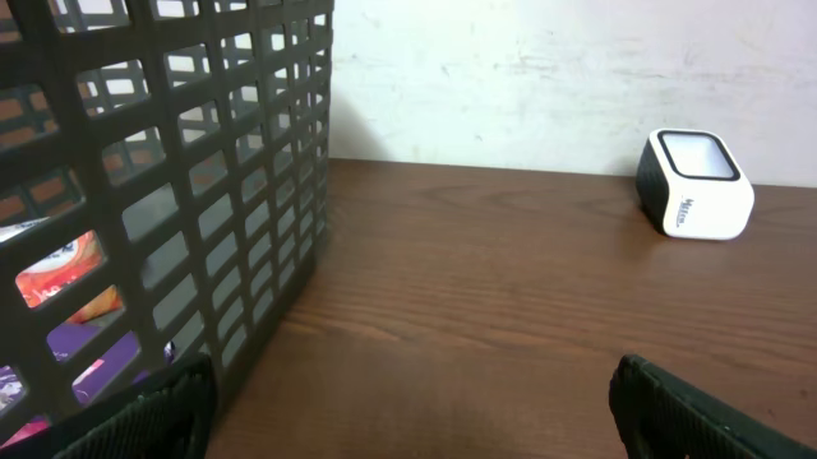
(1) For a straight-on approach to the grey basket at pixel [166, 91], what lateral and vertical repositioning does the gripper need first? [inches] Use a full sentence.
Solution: Relative to where the gripper currently aims, the grey basket at pixel [166, 91] lies 3.4 inches to the left and 2.1 inches up.
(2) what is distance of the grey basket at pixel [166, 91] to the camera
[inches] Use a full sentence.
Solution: The distance between the lens and the grey basket at pixel [166, 91] is 5.7 inches.
